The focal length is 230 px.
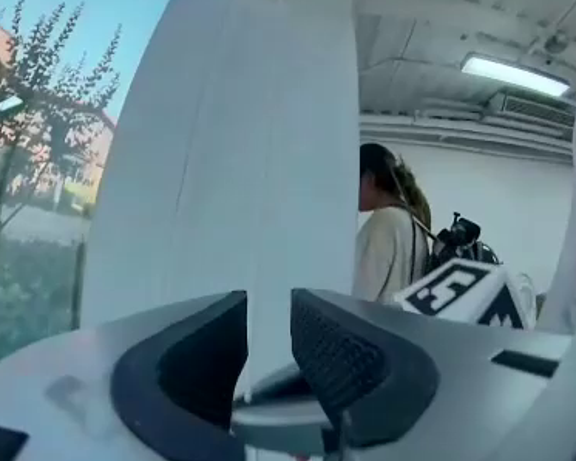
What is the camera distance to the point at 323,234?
251 mm

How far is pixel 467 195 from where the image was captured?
98.16 inches

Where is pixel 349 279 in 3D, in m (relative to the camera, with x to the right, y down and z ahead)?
(0.065, 0.052, 0.247)

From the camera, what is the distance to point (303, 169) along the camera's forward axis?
25.3 centimetres

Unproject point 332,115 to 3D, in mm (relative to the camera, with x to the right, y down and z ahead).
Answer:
(56, -134, 251)

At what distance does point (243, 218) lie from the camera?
0.847 feet

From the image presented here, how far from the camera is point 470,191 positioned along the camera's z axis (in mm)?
2493

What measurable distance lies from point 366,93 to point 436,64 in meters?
0.821

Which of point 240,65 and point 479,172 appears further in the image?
point 479,172

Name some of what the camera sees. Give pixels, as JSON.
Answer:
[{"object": "strip light", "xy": [518, 70]}]

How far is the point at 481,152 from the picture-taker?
246.8 centimetres

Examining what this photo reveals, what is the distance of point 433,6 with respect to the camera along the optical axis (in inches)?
39.42

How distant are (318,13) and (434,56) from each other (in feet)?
7.179

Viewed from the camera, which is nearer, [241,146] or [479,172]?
[241,146]

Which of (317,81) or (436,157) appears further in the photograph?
(436,157)

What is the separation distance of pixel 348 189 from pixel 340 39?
0.703 feet

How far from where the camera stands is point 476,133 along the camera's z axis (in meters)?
2.138

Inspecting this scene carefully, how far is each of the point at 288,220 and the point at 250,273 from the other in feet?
0.230
